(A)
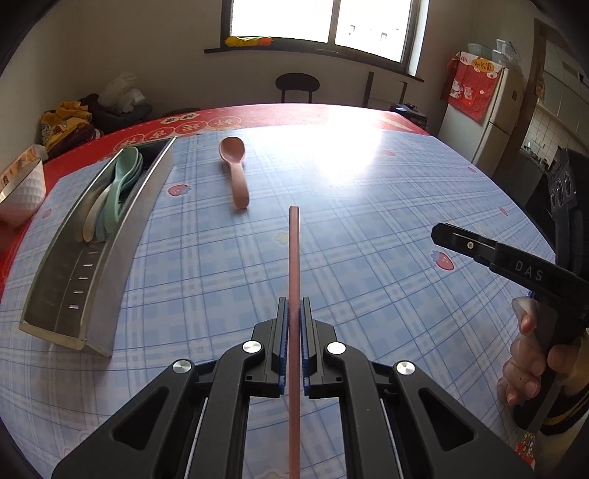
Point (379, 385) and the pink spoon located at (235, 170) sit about 237 millimeters from each other.
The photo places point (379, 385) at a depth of 63 millimeters.
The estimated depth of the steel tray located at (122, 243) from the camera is 143 millimeters.
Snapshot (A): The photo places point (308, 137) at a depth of 370 millimeters.
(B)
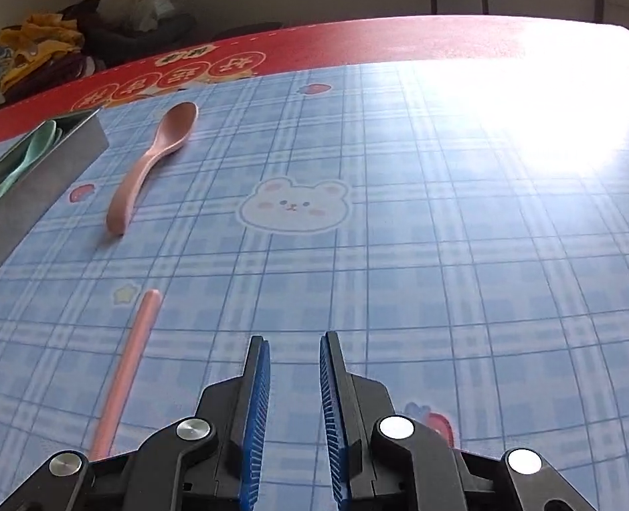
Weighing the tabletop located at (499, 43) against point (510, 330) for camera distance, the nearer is point (510, 330).
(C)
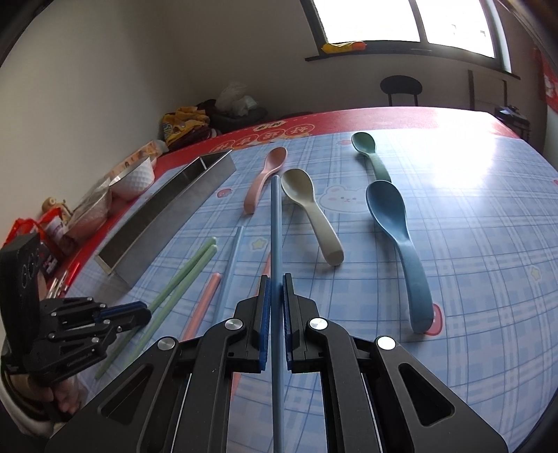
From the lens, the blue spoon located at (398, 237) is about 147 millimeters away.
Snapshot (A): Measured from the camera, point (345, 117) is 501 millimeters away.
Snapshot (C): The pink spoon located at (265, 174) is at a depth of 286 millimeters.
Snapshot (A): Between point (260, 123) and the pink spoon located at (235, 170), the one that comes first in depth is the pink spoon located at (235, 170).
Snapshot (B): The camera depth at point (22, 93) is 709 millimeters.
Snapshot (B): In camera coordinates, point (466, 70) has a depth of 350 millimeters.
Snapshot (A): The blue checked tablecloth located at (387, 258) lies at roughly 194 millimeters from the camera.
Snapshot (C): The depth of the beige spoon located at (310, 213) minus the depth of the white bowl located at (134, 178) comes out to -264 millimeters.
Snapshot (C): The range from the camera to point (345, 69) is 910 millimeters.
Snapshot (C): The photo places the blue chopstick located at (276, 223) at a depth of 146 millimeters.
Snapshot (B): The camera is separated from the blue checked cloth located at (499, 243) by 192 millimeters.
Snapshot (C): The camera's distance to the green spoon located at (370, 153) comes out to 249 millimeters.
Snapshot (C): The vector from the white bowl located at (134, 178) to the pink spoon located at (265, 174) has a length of 394 millimeters.
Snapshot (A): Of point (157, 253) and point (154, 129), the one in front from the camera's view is point (157, 253).
